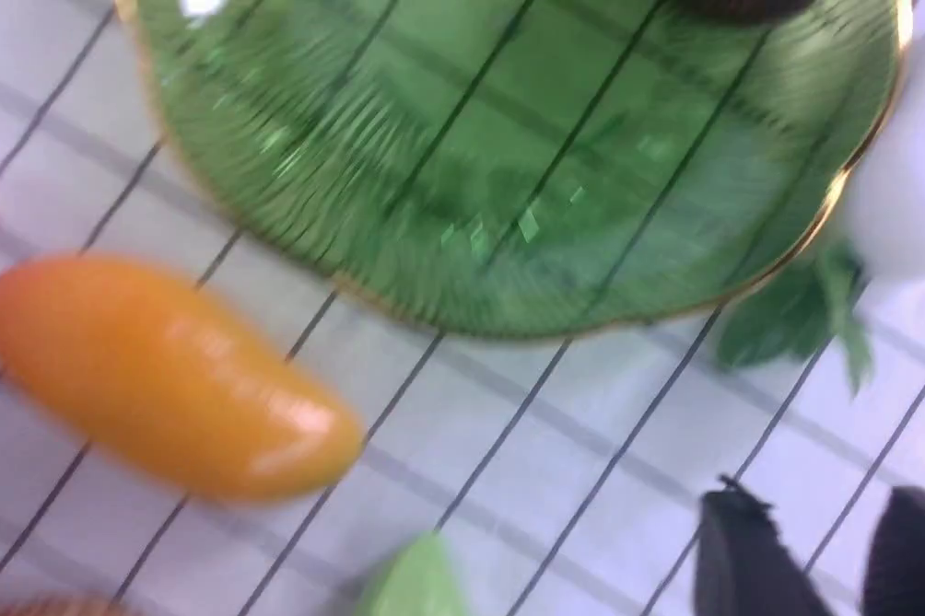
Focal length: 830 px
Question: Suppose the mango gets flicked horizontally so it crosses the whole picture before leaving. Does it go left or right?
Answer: right

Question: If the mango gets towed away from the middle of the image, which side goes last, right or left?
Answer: right

